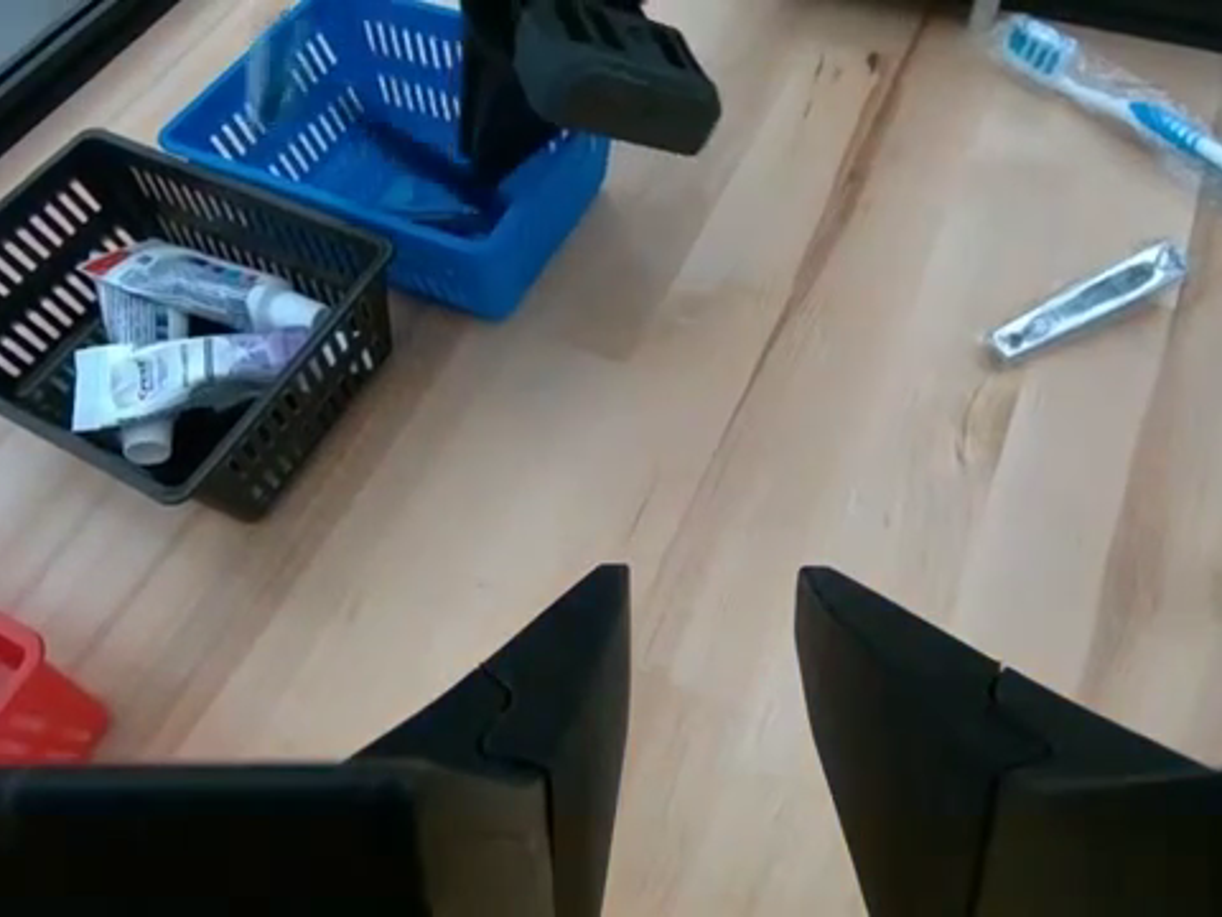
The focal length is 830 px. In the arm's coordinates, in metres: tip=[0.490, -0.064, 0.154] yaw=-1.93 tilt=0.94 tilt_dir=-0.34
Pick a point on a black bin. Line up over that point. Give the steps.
Black bin: pixel (64, 217)
Going straight down, the gripper lands at: (693, 827)
Offset right in the picture ≈ -0.241 m
Offset up in the picture ≈ 0.214 m
Picture right, in the arm's axes = (cos(yaw), sin(yaw)) = (cos(-1.93), sin(-1.93)) = (-0.352, -0.936)
Picture up, in the arm's axes = (-sin(yaw), cos(yaw)) = (0.936, -0.352)
Move = offset right × picture right + offset up × picture up = -0.241 × (-0.352, -0.936) + 0.214 × (0.936, -0.352) = (0.285, 0.150) m
New position = tip + move = (0.490, -0.064) + (0.285, 0.150) = (0.775, 0.086) m
Length of the move = √(0.285² + 0.150²) = 0.322 m
Already lined up (within 0.02 m)? 0.322 ≥ 0.02, so no
